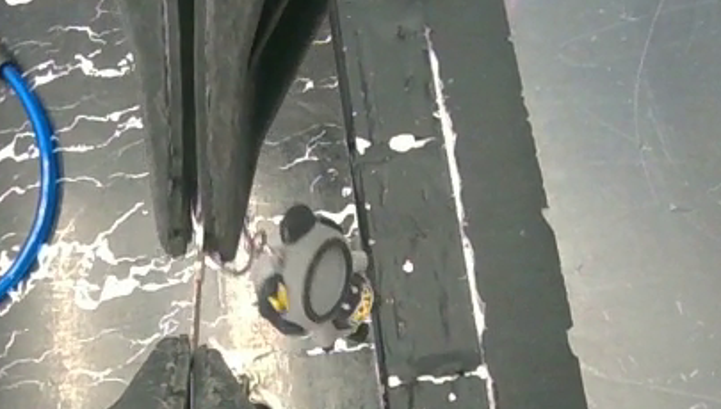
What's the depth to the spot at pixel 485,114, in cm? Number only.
56.7
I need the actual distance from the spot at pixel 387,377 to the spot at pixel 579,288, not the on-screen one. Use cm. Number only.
13.3
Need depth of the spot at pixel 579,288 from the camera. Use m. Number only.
0.520
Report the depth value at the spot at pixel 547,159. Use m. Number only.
0.551
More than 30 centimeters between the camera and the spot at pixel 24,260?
Yes.
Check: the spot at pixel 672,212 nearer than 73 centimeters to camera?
Yes.
